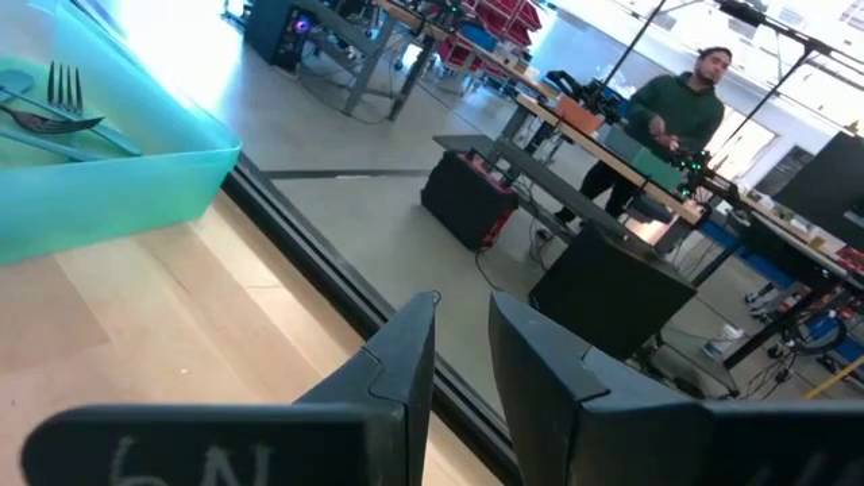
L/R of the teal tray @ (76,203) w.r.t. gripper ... left
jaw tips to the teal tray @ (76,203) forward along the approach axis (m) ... 0.136
